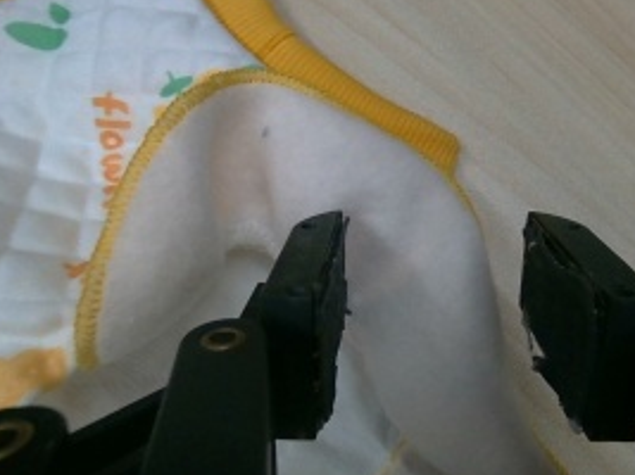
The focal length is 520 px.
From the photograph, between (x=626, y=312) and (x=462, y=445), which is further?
(x=462, y=445)

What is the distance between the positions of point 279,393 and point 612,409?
0.156 feet

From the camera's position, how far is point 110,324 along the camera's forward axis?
9.4cm

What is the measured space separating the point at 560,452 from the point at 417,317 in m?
0.062

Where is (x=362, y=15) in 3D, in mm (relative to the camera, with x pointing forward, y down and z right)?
(145, -63, 13)

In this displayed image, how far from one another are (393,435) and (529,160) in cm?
8.0

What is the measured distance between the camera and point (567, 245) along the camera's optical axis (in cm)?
8.2

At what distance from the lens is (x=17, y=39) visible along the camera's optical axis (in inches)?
5.08

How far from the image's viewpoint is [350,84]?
0.404 ft

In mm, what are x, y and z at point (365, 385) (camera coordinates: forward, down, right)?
(96, 28, 9)

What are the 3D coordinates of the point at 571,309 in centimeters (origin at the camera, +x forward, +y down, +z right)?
(7.6, 1.1, 3.9)

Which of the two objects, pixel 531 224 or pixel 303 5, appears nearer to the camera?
pixel 531 224

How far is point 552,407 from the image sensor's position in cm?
11.7

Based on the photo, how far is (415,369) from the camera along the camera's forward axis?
3.42 inches

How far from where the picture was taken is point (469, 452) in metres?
0.086

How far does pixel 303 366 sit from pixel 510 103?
0.327 feet

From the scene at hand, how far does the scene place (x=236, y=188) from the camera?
3.91 inches

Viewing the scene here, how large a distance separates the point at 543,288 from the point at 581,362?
0.018 meters

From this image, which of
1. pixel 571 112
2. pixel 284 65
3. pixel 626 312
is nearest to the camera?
pixel 626 312

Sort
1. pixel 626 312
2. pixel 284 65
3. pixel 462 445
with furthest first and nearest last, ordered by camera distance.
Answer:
1. pixel 284 65
2. pixel 462 445
3. pixel 626 312

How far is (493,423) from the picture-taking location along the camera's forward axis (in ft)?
0.278

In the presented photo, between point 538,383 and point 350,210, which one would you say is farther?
point 538,383

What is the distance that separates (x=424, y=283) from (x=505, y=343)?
49mm
